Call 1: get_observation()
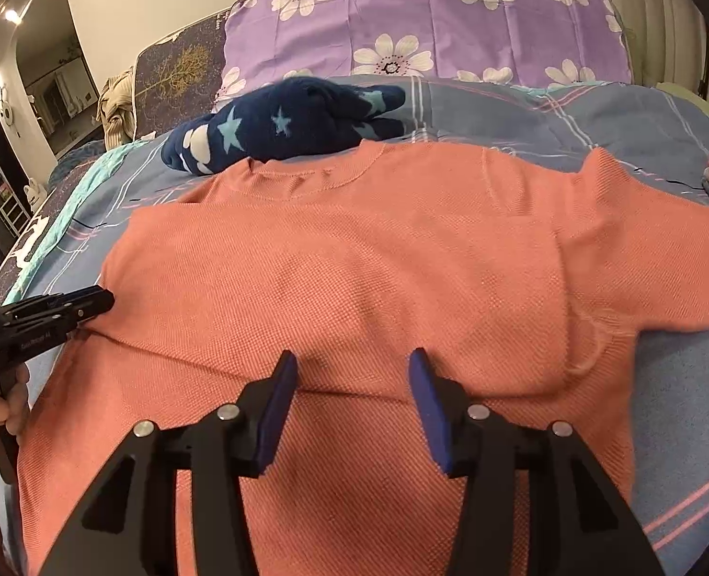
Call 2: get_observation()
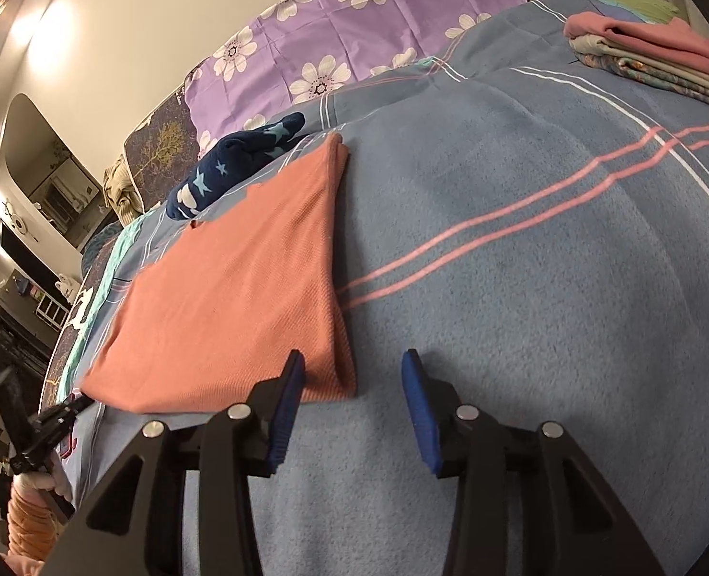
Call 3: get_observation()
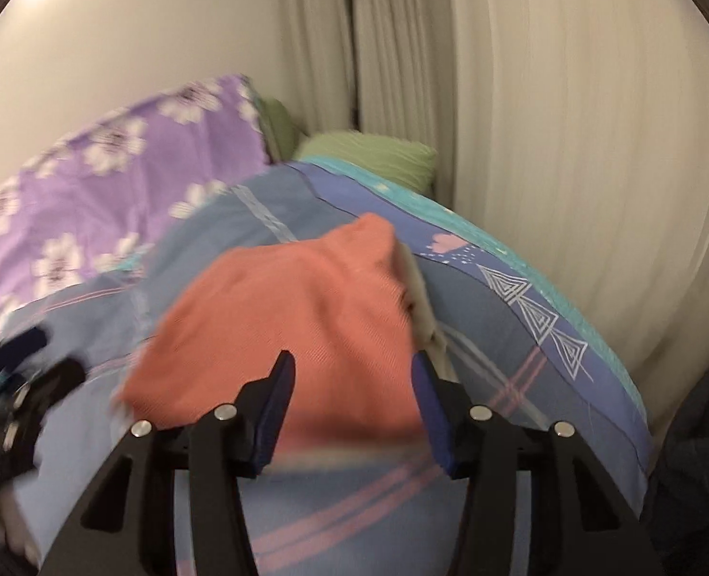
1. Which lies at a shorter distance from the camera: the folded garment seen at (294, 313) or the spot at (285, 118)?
the folded garment seen at (294, 313)
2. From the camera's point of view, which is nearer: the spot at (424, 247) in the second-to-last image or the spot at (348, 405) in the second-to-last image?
the spot at (348, 405) in the second-to-last image
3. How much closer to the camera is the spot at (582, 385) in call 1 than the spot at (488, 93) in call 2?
114mm
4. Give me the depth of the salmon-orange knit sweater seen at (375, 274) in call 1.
~148mm
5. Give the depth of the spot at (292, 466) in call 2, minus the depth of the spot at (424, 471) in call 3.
-44mm
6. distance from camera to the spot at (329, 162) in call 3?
~589mm
